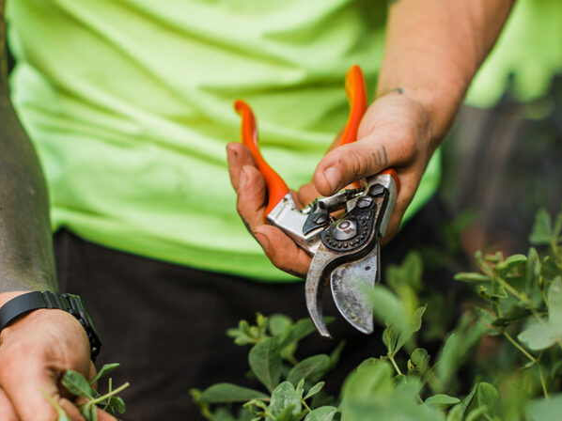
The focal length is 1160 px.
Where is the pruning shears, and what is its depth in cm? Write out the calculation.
Pixel: (333, 221)
Edges: (349, 69), (357, 329)
Span in pixels = √((357 − 349)² + (329 − 69)²) = 260 px
Real span ≈ 18.8 cm
Distance from the camera = focal length × real span ÷ span in pixels = 1160 × 18.8 ÷ 260 = 83.9 cm
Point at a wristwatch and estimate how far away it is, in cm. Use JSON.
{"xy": [35, 304], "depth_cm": 77.0}
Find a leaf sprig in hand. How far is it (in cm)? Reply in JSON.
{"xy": [88, 413], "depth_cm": 68.6}
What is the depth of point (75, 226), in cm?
99.7
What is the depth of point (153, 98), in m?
0.991
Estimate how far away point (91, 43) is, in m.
0.981
